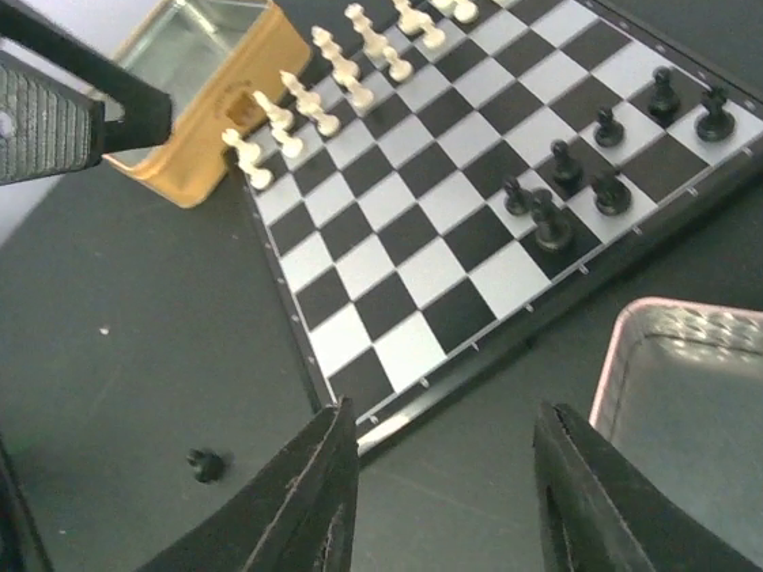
The lateral correction needed for the black pawn at pixel column 608, row 133 is to the right.
The remaining forward travel before the fingers are even with the black pawn at pixel column 608, row 133 is 21 cm.
The small black-and-silver checked board at pixel column 412, row 283 is positioned to the gripper's left.
